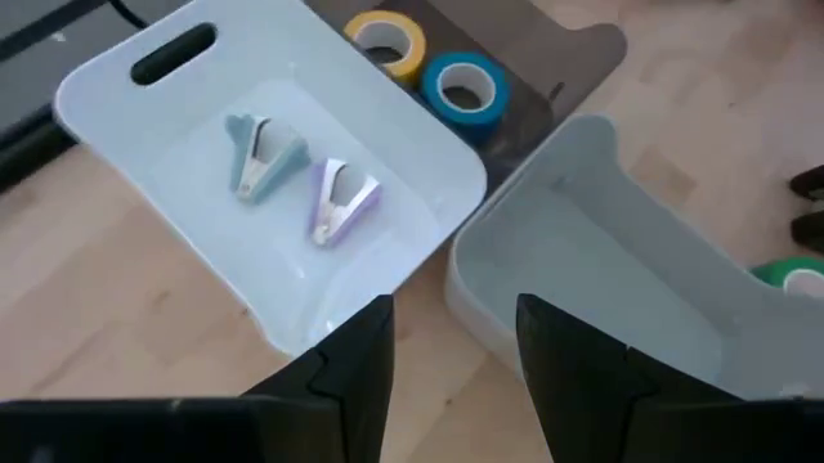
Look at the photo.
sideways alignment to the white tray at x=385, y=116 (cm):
left by 2.9
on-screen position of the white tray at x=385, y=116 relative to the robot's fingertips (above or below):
above
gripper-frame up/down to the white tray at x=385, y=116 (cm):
up by 3.7
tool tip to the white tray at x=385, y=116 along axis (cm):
17.0
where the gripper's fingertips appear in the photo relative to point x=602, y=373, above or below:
above
